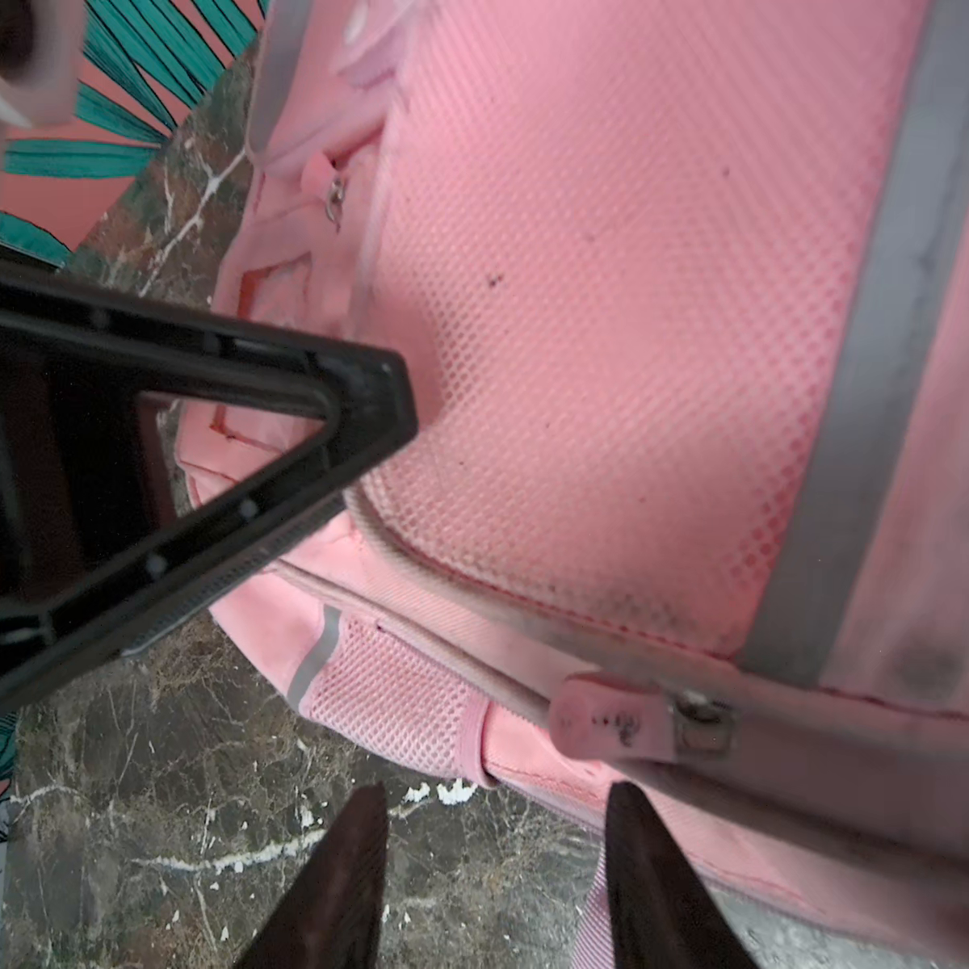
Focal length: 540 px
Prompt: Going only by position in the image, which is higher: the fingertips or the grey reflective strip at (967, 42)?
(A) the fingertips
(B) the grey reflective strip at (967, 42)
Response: B

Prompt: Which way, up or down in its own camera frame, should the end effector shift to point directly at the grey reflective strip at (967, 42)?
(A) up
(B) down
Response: A

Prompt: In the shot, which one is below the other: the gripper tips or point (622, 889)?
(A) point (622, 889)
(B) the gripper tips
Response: A

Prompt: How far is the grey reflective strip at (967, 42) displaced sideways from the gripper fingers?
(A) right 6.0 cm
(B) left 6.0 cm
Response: A

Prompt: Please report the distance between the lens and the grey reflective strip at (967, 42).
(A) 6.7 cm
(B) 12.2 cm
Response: A

